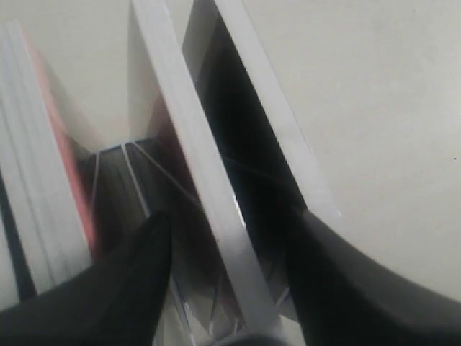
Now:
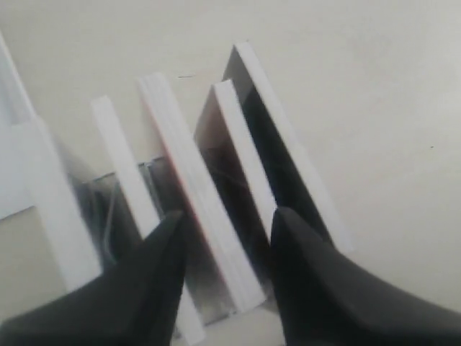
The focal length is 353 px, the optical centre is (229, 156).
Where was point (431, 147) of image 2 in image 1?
[452, 159]
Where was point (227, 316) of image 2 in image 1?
out of view
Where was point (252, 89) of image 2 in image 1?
[232, 60]
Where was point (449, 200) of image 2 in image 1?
out of view
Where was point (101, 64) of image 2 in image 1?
[46, 13]
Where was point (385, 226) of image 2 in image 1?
[389, 253]
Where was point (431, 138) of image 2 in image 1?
[453, 148]
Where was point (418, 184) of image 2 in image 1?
[433, 204]
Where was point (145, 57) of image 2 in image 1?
[106, 10]
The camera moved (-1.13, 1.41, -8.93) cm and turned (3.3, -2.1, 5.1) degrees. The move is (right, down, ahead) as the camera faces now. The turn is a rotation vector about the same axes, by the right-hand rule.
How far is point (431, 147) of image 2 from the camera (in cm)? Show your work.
In image 1: (452, 159)
Lens distortion: small
Corrected for the turn = (452, 159) rotated by (-3.3, 2.1, -5.1) degrees = (471, 159)
Shift in x = 471 - 431 = 40 px
Pixels from centre = 471 - 229 = 242 px
Depth = (focal length * move right - pixels from centre * move ahead) / shift = (353 * (-1.13) - 242 * (-8.93)) / 40 = (-398.89 - (-2161.06)) / 40 = 1762.17 / 40 = 44.1 cm
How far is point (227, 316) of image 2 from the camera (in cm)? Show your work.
In image 1: out of view, so can't triangulate
Depth: about 36.8 cm
